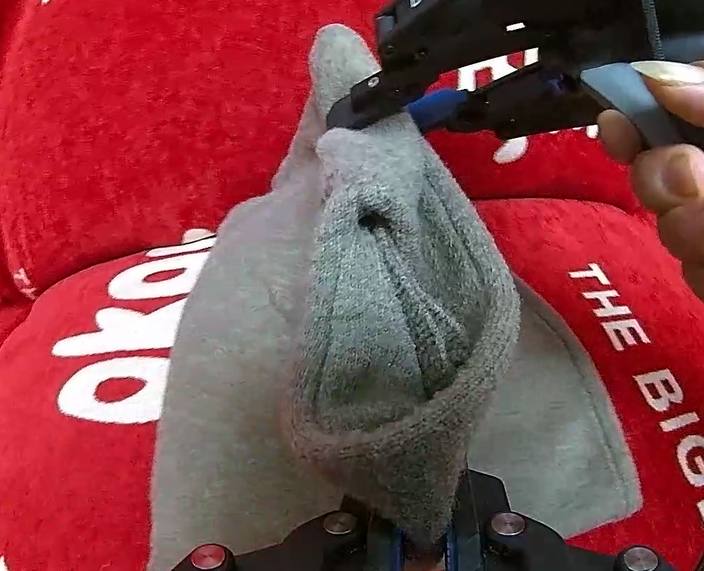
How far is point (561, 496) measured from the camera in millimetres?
166

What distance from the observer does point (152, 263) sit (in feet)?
1.310

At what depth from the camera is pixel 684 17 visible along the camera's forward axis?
6.8cm

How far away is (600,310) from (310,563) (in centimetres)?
29.4

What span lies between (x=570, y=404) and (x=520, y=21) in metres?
0.181

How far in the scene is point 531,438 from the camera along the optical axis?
187 millimetres

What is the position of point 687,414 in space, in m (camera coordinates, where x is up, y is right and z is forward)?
(-0.078, 0.210, 0.200)

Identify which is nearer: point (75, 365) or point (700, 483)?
point (700, 483)

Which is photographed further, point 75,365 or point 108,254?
point 108,254

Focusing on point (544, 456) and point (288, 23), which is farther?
point (288, 23)

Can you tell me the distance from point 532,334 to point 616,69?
172 millimetres

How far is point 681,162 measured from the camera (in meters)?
0.079

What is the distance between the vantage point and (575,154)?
1.263 ft

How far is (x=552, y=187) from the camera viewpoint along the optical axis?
0.420 m

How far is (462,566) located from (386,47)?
0.138 meters

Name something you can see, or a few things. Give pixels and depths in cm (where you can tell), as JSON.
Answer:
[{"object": "gray sock", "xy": [403, 327]}, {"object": "red plush cover", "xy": [99, 87], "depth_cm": 30.3}]

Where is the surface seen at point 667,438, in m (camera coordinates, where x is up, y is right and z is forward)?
(-0.088, 0.184, 0.190)

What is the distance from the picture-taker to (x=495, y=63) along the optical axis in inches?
12.92
